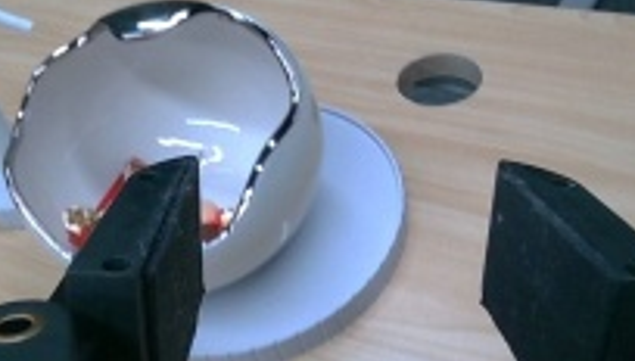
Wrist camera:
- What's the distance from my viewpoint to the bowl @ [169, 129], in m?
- 0.343 meters
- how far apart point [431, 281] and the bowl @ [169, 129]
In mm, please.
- 150 millimeters
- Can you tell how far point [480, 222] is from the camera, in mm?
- 328 millimeters
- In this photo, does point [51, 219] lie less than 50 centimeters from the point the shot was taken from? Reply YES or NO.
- YES
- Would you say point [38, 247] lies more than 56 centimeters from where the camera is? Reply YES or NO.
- NO
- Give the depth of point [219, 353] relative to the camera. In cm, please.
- 28.7 centimeters
